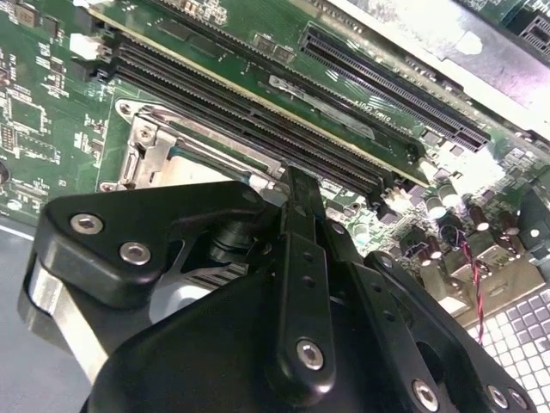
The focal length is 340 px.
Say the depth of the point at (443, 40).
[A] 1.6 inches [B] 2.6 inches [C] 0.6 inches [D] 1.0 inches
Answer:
[B]
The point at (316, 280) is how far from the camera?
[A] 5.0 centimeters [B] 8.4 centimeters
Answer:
[B]
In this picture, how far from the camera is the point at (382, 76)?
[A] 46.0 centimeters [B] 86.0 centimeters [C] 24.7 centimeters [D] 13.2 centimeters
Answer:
[D]
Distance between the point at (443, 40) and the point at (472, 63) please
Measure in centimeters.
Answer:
0.8 centimeters
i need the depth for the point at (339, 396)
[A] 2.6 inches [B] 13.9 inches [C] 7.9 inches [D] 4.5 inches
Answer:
[A]
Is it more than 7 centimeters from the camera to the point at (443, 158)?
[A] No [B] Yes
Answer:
[B]
